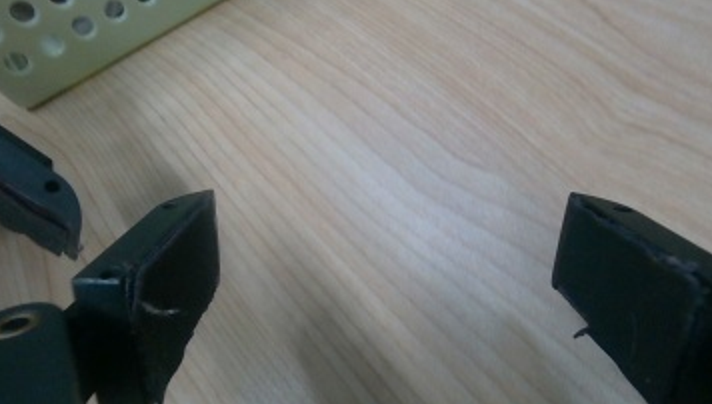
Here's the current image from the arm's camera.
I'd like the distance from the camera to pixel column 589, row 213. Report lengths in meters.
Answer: From the lens, pixel column 589, row 213 is about 0.084 meters away.
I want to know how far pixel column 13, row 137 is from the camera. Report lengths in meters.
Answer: The distance between the lens and pixel column 13, row 137 is 0.099 meters.
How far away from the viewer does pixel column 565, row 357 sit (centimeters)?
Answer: The range from the camera to pixel column 565, row 357 is 11.6 centimeters.
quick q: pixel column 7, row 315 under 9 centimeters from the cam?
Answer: Yep.
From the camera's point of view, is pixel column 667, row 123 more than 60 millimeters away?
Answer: Yep.
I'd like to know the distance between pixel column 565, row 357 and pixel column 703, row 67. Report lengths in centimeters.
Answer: Between pixel column 565, row 357 and pixel column 703, row 67, the distance is 12.3 centimeters.
